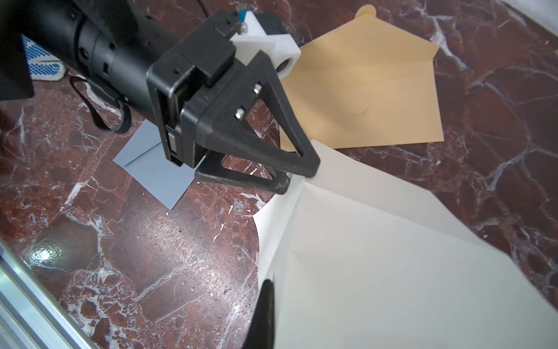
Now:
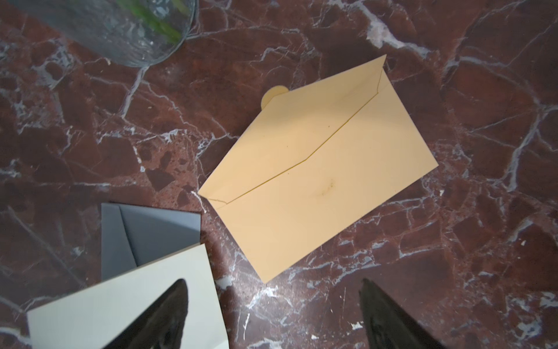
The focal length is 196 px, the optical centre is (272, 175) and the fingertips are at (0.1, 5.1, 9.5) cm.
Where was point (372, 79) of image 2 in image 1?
[422, 62]
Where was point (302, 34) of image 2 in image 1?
[390, 15]
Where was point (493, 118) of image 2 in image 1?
[494, 132]
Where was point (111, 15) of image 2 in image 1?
out of view
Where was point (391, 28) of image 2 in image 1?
[448, 42]
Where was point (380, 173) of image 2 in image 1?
[401, 124]
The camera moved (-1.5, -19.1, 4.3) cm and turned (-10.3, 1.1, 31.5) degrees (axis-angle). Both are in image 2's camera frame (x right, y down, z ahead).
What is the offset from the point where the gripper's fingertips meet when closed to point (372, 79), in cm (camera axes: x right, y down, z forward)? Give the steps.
Match in image 1: (422, 62)
Lens distortion: small
Without the rotation = (422, 62) rotated by (10.3, -1.1, -31.5) degrees = (338, -63)
Shift in y = -63 - 79 = -142 px
Pixels from centre = -63 - 175 = -238 px
Depth = (focal length * move down - pixels from centre * move ahead) / shift = (196 * (-19.1) - (-238) * 4.3) / (-142) = (-3743.6 - (-1023.4)) / (-142) = -2720.2 / (-142) = 19.2 cm
Right of the camera ~ 9.8 cm
Down from the camera ~ -8.7 cm
From the fingertips = (right, down, depth) - fingertips = (9.8, -8.7, 19.2) - (0.1, 5.1, 9.5) = (9.7, -13.8, 9.7) cm
Would the fingertips close on that exact spot? no
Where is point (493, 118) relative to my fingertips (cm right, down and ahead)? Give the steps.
Match in image 1: (494, 132)
Lens distortion: small
Without the rotation = (494, 132) rotated by (10.3, -1.1, -31.5) degrees = (441, -27)
Shift in y = -27 - 118 = -145 px
Pixels from centre = -27 - 175 = -202 px
Depth = (focal length * move down - pixels from centre * move ahead) / shift = (196 * (-19.1) - (-202) * 4.3) / (-145) = (-3743.6 - (-868.6)) / (-145) = -2875 / (-145) = 19.8 cm
Right of the camera ~ 22.4 cm
Down from the camera ~ -5.4 cm
From the fingertips = (right, down, depth) - fingertips = (22.4, -5.4, 19.8) - (0.1, 5.1, 9.5) = (22.3, -10.5, 10.3) cm
Would the fingertips close on that exact spot? no
